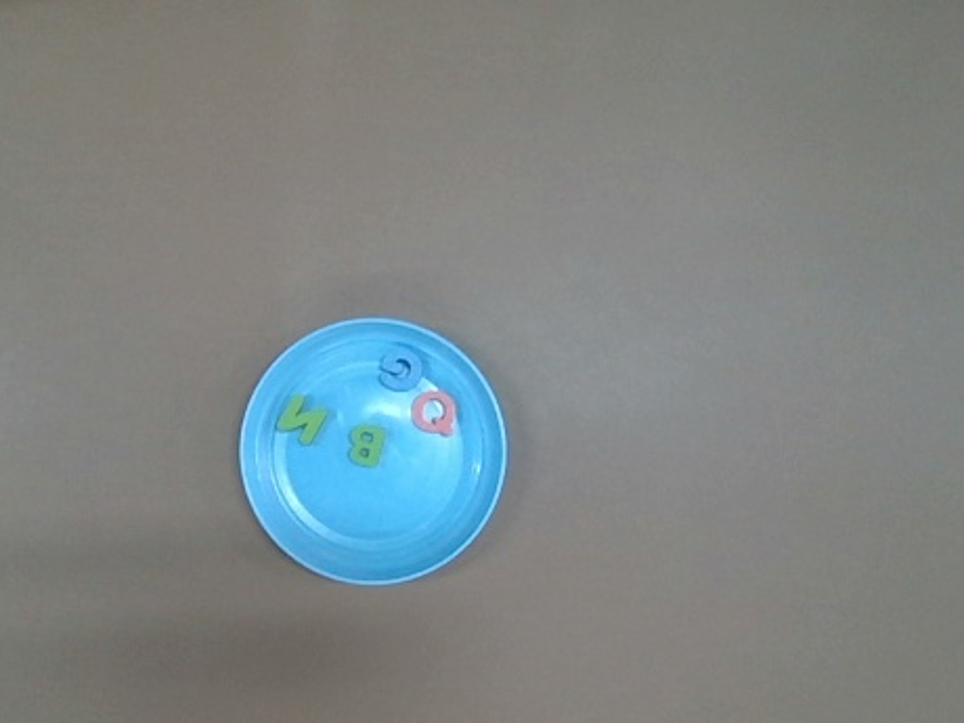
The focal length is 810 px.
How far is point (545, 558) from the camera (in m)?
0.622
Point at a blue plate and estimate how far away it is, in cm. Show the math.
Location: (371, 439)
Edge pixels: (242, 451), (506, 451)
Size in the image = 506 - 242 = 264 px
Actual size ~ 19.7 cm
Depth = focal length * actual size / size in the image = 810 * 19.7 / 264 = 60.4 cm
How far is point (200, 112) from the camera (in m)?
0.627
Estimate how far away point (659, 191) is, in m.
0.611
